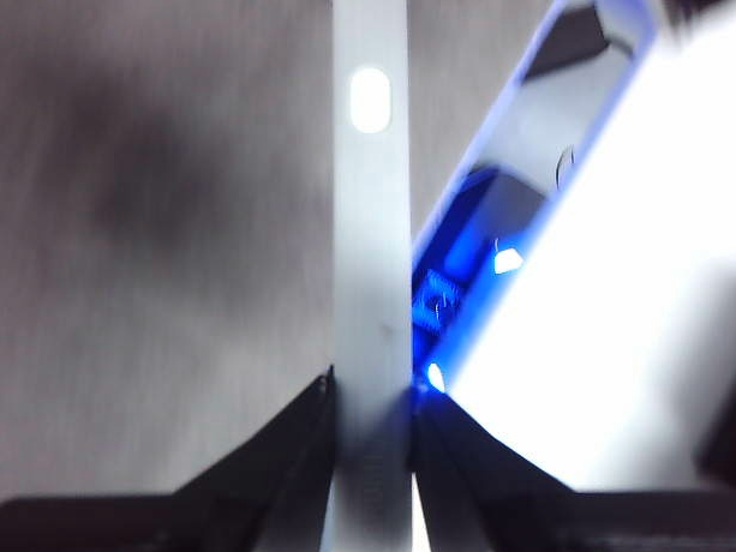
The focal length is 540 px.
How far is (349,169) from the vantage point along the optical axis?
0.113 meters

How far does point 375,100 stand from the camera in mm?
113

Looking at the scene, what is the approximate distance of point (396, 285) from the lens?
112 mm

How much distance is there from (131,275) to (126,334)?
0.027 metres

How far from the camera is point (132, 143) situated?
25.3 centimetres

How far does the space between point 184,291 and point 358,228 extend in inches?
6.58

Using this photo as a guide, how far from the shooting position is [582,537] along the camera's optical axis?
2.05 inches

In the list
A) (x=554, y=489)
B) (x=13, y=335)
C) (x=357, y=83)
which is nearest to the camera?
(x=554, y=489)

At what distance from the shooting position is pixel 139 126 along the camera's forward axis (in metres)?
0.254

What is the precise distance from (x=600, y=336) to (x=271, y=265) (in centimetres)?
17.0

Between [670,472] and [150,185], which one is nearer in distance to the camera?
[150,185]

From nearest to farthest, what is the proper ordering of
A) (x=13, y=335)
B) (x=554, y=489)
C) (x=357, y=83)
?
(x=554, y=489) → (x=357, y=83) → (x=13, y=335)

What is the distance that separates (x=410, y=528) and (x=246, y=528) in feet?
0.174

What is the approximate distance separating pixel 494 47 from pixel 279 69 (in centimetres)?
10.5

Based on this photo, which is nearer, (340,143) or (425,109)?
(340,143)

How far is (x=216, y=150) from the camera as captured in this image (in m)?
0.257

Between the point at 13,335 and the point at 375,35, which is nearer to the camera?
the point at 375,35

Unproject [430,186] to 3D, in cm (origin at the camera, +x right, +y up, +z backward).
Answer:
(3.1, 4.4, -26.7)

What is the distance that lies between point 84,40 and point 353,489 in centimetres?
24.2

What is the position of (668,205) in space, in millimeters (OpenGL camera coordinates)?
(154, 36, -280)

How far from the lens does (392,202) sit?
0.371 feet

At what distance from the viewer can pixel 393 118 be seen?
11.3 centimetres

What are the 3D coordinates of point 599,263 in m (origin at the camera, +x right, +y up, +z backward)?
(0.118, 0.006, -0.277)
